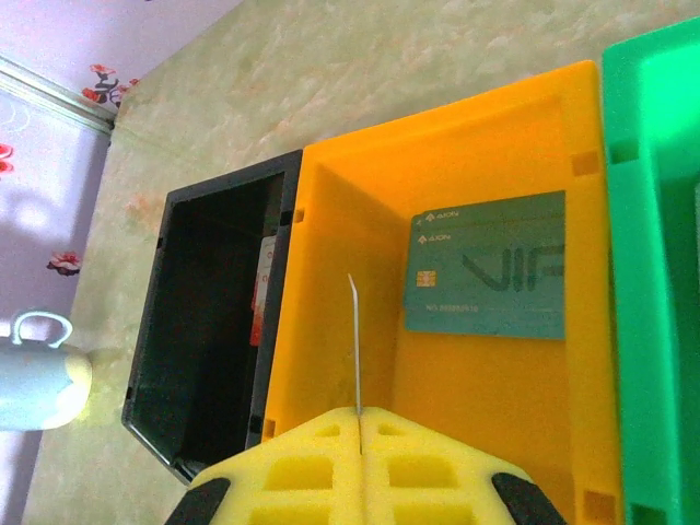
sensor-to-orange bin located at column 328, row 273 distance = 183 millimeters
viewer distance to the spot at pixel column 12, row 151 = 585 millimeters
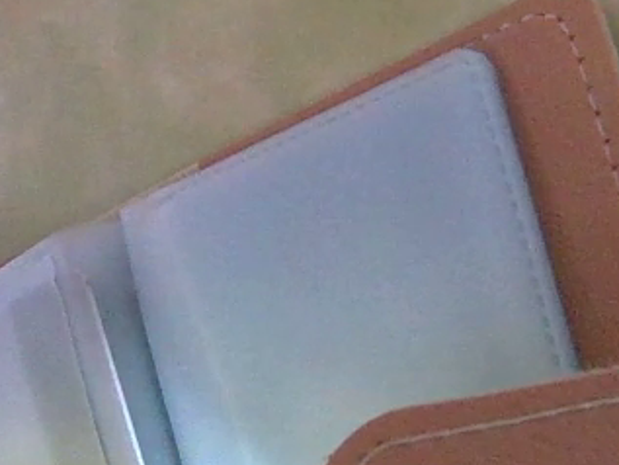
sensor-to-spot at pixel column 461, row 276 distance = 84 millimeters
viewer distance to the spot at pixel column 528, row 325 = 81 millimeters
